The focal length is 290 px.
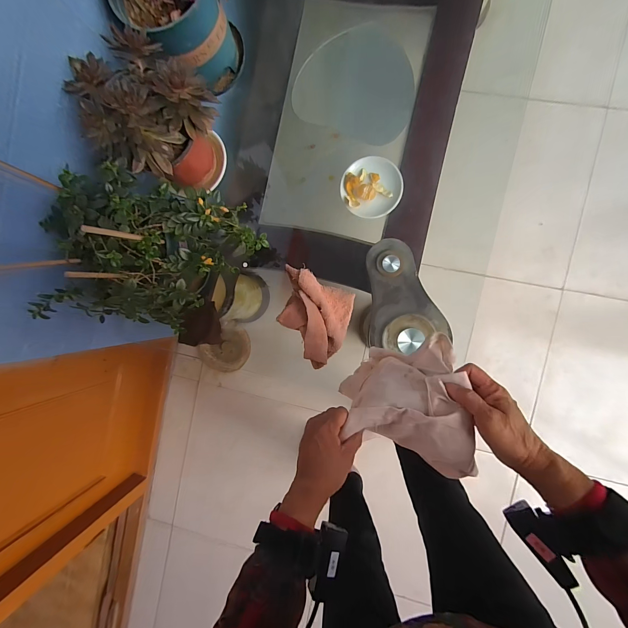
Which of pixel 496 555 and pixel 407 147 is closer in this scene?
pixel 496 555

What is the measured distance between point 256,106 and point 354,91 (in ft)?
0.971

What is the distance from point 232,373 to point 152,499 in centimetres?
66.3

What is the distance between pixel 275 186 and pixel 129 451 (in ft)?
3.676

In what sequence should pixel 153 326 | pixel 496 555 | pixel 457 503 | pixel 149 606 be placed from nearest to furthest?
pixel 496 555 < pixel 457 503 < pixel 153 326 < pixel 149 606

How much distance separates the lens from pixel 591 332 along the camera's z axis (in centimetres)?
100.9

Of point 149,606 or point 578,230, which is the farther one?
point 149,606

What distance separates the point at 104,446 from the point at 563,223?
177.8 cm

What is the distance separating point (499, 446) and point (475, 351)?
3.093 feet

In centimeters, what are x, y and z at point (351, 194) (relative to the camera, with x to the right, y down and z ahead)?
(10.4, -32.9, 81.0)

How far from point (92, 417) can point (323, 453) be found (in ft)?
3.256

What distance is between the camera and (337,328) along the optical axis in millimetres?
633

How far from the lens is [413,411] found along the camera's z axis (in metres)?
0.368

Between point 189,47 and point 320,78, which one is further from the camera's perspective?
point 320,78

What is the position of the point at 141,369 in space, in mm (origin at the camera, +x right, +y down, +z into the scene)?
(-648, 209, 1106)

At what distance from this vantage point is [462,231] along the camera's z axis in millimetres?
1038

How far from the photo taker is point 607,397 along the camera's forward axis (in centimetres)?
102.5

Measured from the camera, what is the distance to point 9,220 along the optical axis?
47.1cm

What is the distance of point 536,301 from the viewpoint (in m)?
1.038

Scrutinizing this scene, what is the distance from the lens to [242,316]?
96.0cm

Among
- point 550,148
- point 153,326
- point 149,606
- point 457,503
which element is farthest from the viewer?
point 149,606

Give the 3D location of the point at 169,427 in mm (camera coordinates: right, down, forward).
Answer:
(-598, 470, 1222)

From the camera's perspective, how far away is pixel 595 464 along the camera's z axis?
3.338ft
